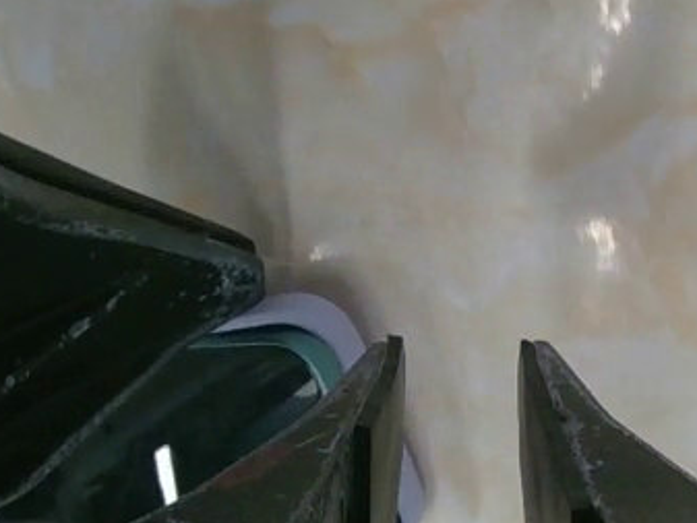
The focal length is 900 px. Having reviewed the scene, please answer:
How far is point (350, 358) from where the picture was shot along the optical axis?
0.221 m

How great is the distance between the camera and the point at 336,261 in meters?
0.224

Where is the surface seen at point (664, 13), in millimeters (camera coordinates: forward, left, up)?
(169, -63, 49)

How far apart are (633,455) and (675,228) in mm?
104

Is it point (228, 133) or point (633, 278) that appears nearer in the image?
point (633, 278)

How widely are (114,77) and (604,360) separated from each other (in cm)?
13.9

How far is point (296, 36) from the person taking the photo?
206 millimetres

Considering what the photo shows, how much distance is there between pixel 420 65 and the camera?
19.6 centimetres

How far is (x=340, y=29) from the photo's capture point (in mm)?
201

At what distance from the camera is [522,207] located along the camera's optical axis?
19.8 centimetres

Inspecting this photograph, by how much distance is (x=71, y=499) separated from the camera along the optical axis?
0.198 metres

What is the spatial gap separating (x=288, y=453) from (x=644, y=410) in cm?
13.2

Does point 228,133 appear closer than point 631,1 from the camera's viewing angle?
No

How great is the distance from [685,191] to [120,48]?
139mm

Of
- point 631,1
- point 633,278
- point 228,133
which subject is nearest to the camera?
point 631,1

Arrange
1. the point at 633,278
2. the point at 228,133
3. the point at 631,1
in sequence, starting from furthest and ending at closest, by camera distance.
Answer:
the point at 228,133 → the point at 633,278 → the point at 631,1

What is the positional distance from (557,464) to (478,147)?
0.370 ft

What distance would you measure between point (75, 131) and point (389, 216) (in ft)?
0.291

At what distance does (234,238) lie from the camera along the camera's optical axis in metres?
0.213

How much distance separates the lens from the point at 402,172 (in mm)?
207

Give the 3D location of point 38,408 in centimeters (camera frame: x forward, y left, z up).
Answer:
(18.2, 5.8, -2.8)

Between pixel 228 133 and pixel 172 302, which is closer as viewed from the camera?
pixel 172 302

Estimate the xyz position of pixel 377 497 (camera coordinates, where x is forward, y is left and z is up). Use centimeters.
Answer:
(11.5, -0.4, -3.0)
